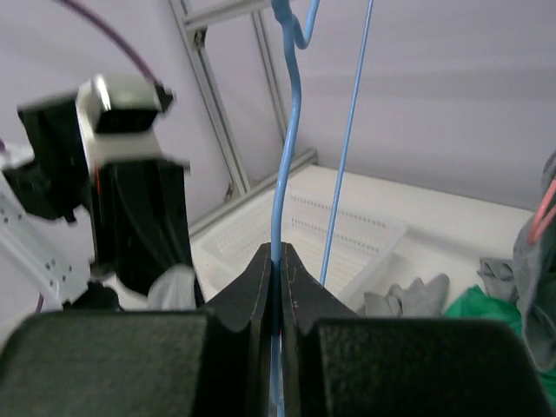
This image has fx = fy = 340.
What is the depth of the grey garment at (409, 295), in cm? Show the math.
Physical size ≈ 13.2 cm
Endpoints: (364, 295), (446, 295)
Size in the image = 446 - 364 = 82 px
Distance from the camera = focal length * physical size / size in the image = 340 * 13.2 / 82 = 54.7 cm
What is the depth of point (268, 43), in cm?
102.7
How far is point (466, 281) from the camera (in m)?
0.584
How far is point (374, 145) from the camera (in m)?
0.945
